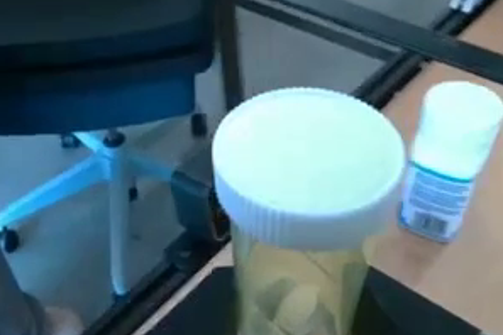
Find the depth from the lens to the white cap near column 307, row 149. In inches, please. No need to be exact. 3 in.
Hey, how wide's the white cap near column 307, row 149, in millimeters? 26 mm.
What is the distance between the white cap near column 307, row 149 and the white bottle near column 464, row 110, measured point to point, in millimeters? 224 mm.
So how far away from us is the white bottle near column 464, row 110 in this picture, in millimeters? 275 mm.
